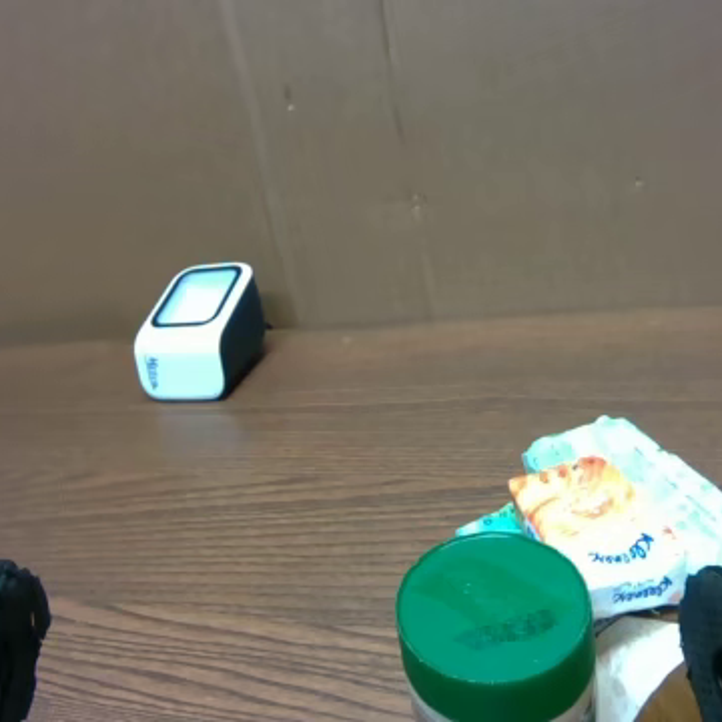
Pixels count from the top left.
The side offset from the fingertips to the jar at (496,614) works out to 4.0 centimeters to the right.
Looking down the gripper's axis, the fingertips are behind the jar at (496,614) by 8.6 centimeters.
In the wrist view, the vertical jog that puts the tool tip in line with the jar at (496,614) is 9.3 centimeters down.
